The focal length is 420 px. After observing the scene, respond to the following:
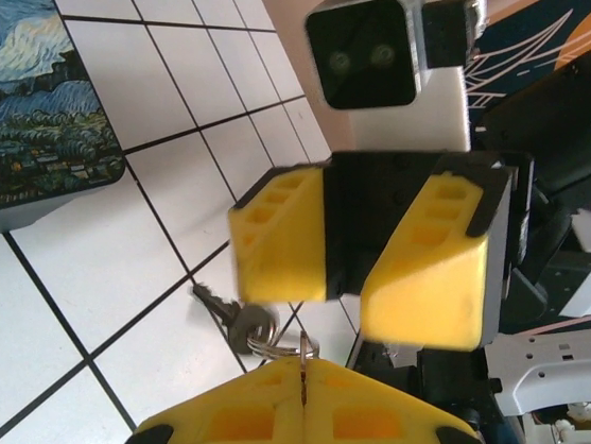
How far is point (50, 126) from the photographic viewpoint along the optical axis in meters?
0.170

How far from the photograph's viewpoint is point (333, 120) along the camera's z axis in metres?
0.658

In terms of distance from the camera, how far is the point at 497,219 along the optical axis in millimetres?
116

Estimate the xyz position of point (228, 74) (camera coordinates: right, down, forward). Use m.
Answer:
(-0.073, -0.160, 0.458)

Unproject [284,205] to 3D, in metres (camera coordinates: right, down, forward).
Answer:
(-0.004, -0.006, 0.149)

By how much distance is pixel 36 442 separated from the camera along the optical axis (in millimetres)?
194

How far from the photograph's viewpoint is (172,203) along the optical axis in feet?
1.059

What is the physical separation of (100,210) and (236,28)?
0.337 m

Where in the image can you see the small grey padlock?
(241, 326)

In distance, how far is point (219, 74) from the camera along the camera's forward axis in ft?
1.445

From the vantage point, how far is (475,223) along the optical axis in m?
0.113

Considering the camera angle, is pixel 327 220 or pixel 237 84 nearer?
pixel 327 220

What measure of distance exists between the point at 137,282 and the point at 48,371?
0.076m

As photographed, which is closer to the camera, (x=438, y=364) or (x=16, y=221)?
(x=16, y=221)

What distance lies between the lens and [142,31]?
35.7 centimetres

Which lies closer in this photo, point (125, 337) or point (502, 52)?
point (125, 337)

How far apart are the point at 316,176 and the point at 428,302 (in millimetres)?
73

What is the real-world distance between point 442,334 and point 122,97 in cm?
28.9
